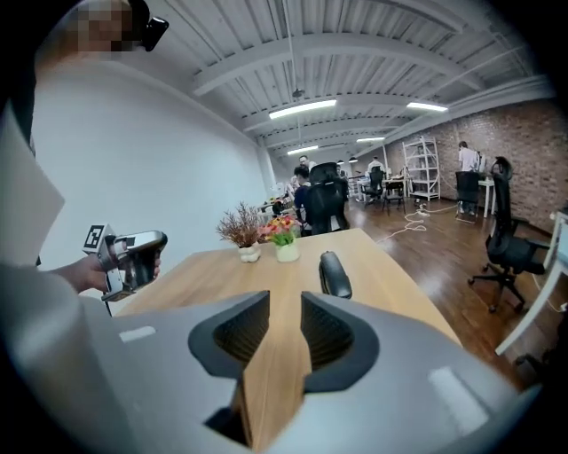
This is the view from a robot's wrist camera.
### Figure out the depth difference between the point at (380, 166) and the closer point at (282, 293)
105.2 inches.

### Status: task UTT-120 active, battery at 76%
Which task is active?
The active task is UTT-120.

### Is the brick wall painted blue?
No, it's brownish.

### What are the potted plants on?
The potted plants are on the wooden table.

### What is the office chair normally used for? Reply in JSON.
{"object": "office chair", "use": "sitting at a desk"}

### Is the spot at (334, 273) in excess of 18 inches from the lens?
No.

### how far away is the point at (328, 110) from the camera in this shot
113.3 inches.

